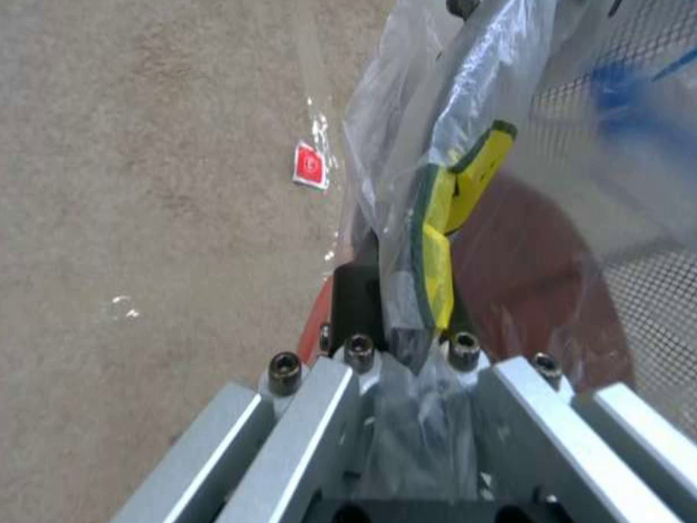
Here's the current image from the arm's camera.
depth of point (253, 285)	47 centimetres
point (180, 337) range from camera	42 centimetres
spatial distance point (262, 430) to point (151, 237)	43 centimetres
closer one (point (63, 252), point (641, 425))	Point (641, 425)
